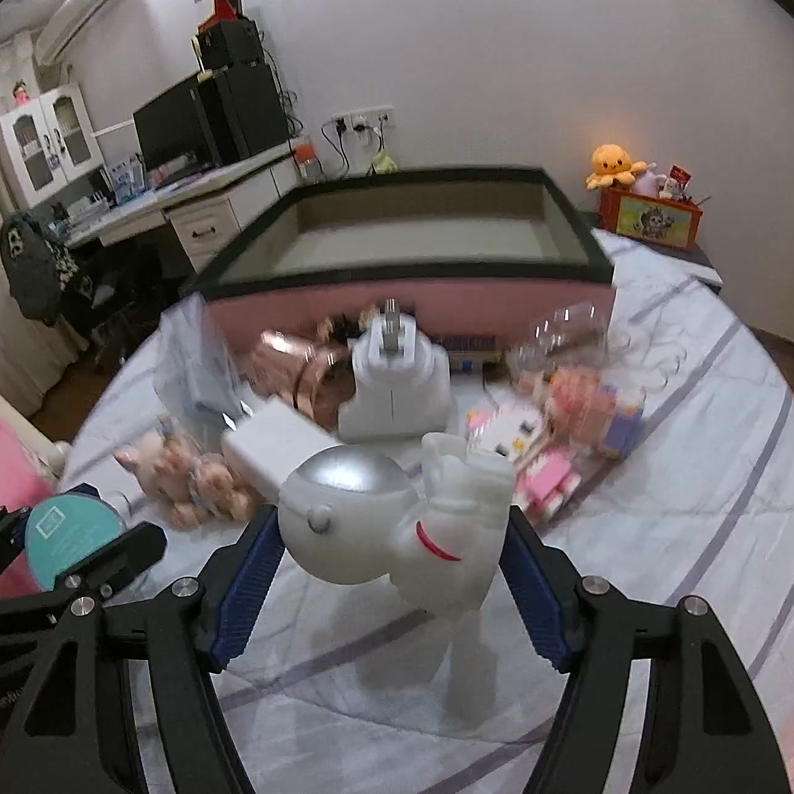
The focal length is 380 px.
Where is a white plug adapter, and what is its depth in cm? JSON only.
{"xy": [395, 388], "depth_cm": 16.8}
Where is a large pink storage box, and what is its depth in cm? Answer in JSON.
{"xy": [413, 302], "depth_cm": 20.8}
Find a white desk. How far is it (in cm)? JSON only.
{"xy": [198, 197], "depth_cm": 97.2}
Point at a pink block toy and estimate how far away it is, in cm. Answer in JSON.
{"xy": [524, 462], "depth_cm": 14.9}
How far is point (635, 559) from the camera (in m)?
0.126
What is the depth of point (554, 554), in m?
0.083
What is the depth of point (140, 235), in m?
1.659
